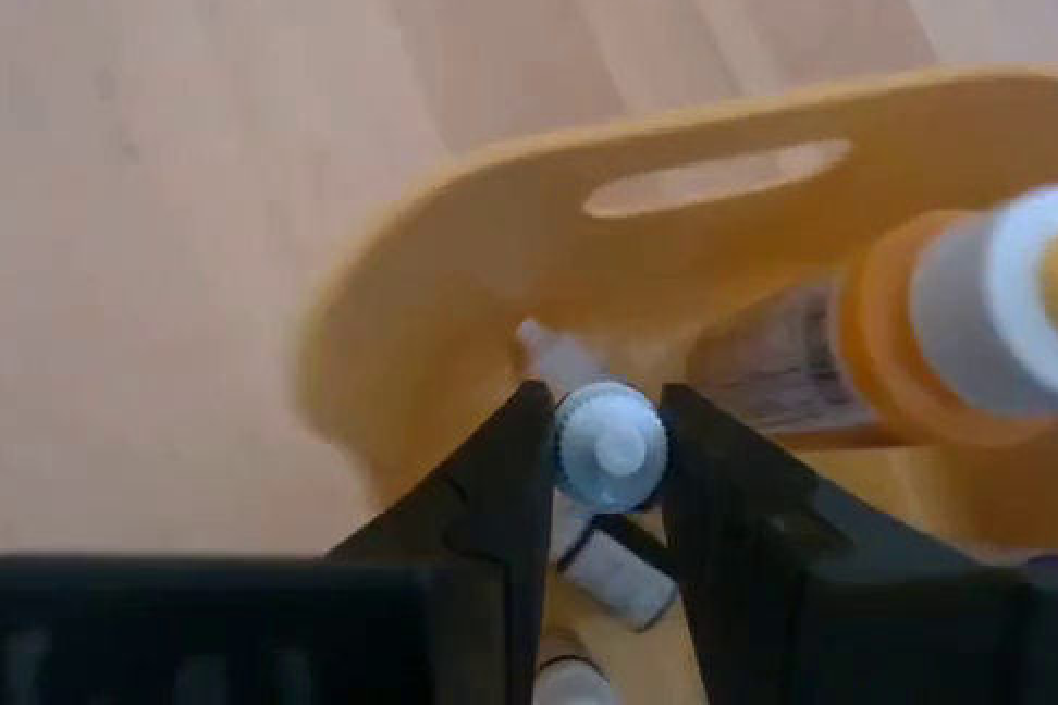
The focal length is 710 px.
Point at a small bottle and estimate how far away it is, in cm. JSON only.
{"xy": [1002, 323], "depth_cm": 8.1}
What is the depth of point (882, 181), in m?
0.130
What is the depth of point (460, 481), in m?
0.073
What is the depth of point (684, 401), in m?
0.098
